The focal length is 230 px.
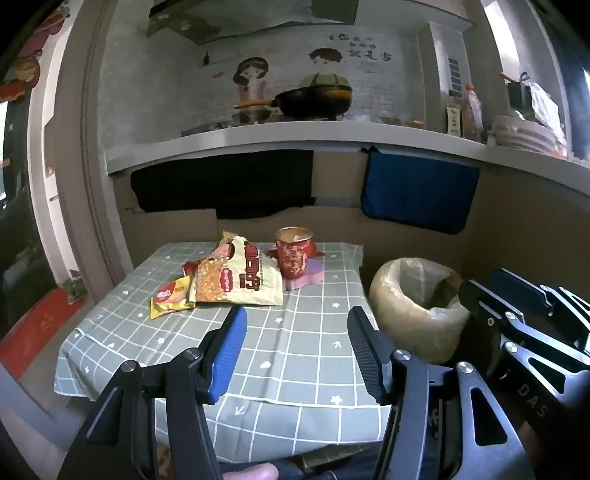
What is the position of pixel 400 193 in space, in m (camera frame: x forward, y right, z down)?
(0.572, 0.292, -0.155)

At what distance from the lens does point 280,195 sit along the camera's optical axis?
617 mm

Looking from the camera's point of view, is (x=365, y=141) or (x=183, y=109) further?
(x=183, y=109)

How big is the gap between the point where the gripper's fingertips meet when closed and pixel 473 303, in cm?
11.5

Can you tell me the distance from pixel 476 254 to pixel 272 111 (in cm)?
111.2

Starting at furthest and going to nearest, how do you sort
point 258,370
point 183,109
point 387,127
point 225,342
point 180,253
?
point 183,109 → point 180,253 → point 387,127 → point 258,370 → point 225,342

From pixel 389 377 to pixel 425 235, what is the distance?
2.191 feet

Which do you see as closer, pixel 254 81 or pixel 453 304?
pixel 453 304

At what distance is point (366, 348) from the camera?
0.284 ft

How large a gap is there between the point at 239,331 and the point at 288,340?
0.812 ft

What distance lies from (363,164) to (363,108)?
0.637 meters

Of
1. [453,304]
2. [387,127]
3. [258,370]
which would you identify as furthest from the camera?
[387,127]

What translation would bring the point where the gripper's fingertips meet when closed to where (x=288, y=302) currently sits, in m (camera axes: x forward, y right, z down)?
(0.288, -0.013, 0.066)

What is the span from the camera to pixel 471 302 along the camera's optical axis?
4.31 inches

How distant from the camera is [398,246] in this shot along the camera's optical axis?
648mm

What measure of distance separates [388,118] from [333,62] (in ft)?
1.350

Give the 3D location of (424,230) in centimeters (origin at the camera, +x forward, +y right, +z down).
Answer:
(61.3, 39.2, -5.8)

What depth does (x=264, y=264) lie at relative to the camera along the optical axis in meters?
0.425

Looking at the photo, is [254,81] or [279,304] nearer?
[279,304]

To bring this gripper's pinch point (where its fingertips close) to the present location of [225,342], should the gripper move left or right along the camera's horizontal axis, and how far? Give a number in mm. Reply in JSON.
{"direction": "left", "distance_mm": 30}

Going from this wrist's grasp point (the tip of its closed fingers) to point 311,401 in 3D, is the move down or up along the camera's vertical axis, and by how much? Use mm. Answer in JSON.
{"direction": "down", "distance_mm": 150}

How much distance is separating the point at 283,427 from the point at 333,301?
257 millimetres

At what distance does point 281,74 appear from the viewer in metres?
0.917

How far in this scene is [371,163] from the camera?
1.803 ft

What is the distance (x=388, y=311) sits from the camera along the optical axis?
0.377 meters

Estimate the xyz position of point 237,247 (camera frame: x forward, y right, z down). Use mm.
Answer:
(426, -113, -4)

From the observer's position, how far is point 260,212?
65.7 cm
